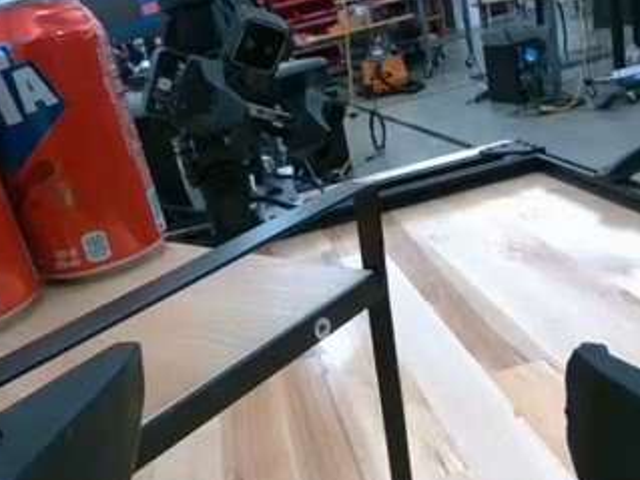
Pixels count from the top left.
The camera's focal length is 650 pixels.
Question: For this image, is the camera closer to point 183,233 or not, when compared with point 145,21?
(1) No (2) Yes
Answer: 2

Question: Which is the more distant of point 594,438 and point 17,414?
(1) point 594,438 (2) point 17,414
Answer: 1

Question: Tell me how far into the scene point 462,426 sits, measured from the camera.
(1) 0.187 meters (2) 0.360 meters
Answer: 2

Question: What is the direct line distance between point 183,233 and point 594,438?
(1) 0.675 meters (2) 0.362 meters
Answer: 1

